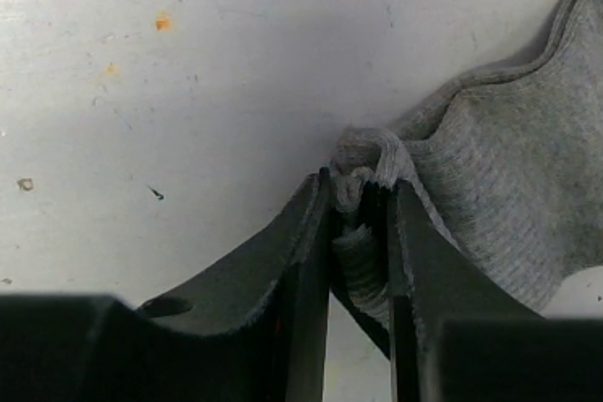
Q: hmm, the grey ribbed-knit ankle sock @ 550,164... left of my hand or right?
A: Right, no doubt.
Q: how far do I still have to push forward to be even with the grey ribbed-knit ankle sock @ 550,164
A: 0.023 meters or so.
